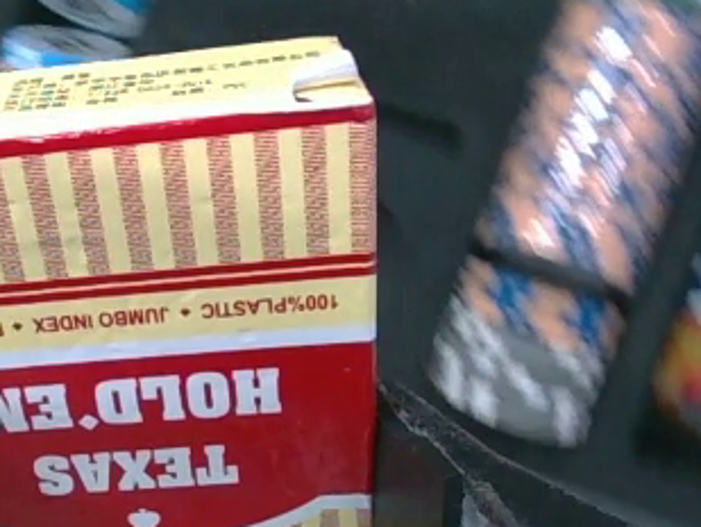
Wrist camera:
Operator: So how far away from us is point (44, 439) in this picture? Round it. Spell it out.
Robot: Twelve centimetres.
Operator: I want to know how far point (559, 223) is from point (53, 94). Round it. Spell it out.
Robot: Sixteen centimetres.
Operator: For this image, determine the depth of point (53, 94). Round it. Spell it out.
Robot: Eleven centimetres.
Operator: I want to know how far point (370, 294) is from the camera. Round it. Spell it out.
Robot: Twelve centimetres.
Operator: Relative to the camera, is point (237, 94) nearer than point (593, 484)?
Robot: Yes.
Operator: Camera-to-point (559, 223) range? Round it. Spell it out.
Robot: Twenty-five centimetres.
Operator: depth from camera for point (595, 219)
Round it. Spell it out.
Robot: Twenty-five centimetres.
